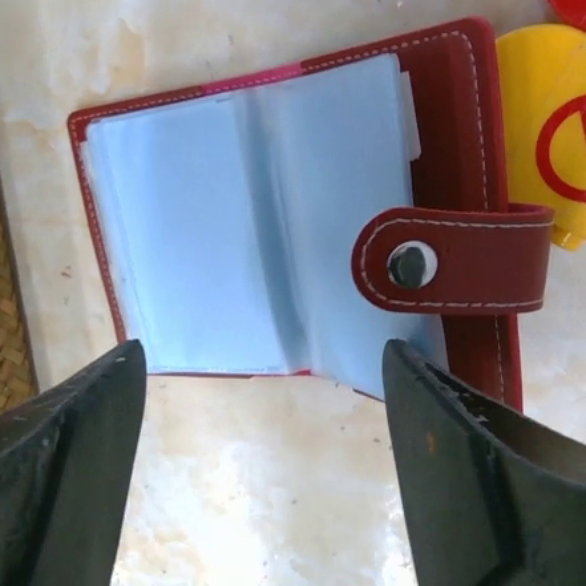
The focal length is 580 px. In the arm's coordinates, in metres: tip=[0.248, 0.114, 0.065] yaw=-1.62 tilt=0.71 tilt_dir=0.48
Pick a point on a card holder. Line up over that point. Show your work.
Card holder: pixel (319, 254)
Where the gripper would land: (311, 308)
Error right in the picture ≈ 0.003 m
Error up in the picture ≈ 0.019 m
Picture right, in the arm's axes = (cos(yaw), sin(yaw)) = (cos(-1.62), sin(-1.62)) = (-0.049, -0.999)
Picture up, in the arm's axes = (-sin(yaw), cos(yaw)) = (0.999, -0.049)
Move = error right × picture right + error up × picture up = 0.003 × (-0.049, -0.999) + 0.019 × (0.999, -0.049) = (0.019, -0.004) m
Goal = tip + move = (0.248, 0.114) + (0.019, -0.004) = (0.267, 0.110) m
Length of the move = √(0.019² + (-0.004)²) = 0.019 m
Lined up already (within 0.02 m)? 0.019 < 0.02, so yes
